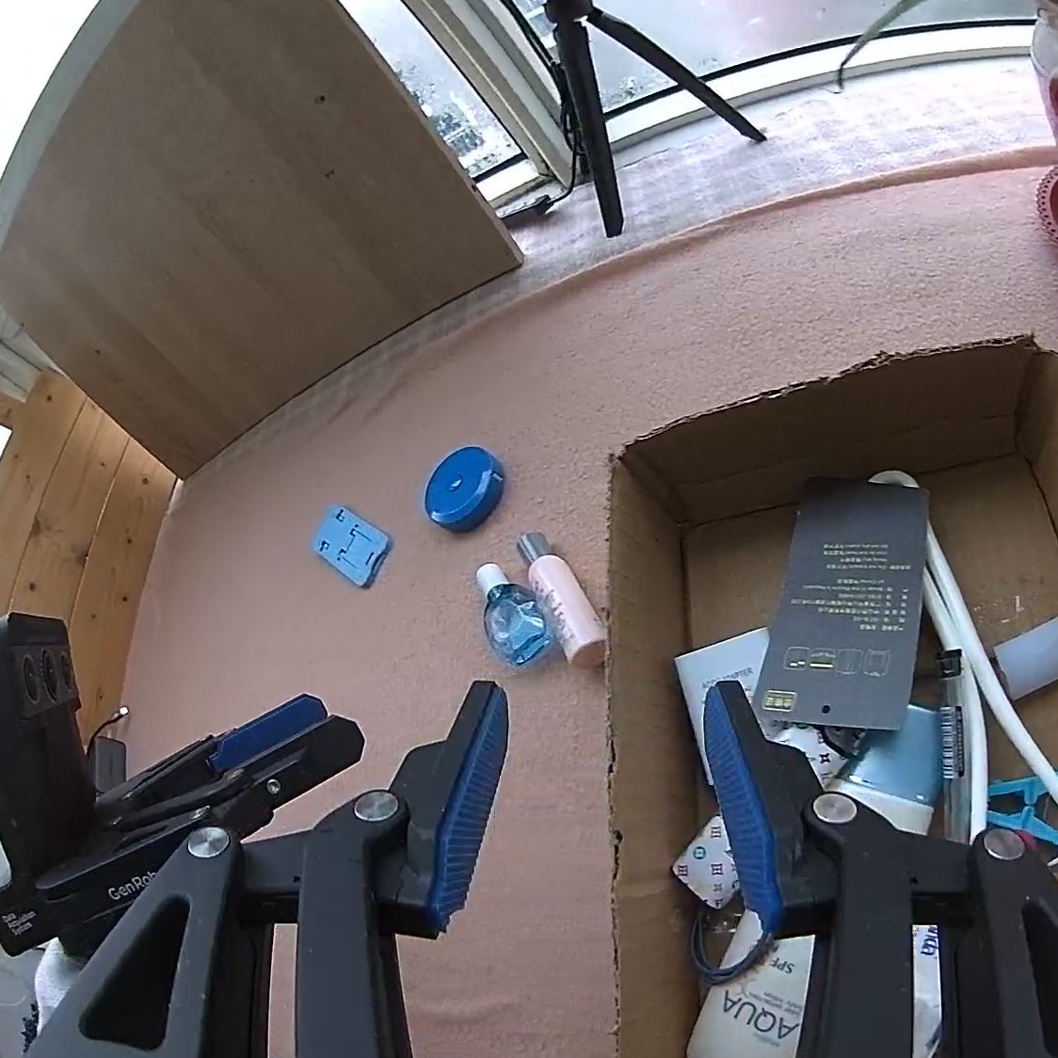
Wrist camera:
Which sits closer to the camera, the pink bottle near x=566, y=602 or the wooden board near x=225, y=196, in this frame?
pink bottle
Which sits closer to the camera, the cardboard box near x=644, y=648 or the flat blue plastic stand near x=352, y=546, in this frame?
cardboard box
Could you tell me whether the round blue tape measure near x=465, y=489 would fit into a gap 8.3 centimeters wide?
yes
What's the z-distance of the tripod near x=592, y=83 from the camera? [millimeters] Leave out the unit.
292
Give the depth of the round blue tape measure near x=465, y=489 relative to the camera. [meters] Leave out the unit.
0.313
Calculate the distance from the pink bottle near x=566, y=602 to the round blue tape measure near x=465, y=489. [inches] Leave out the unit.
4.1
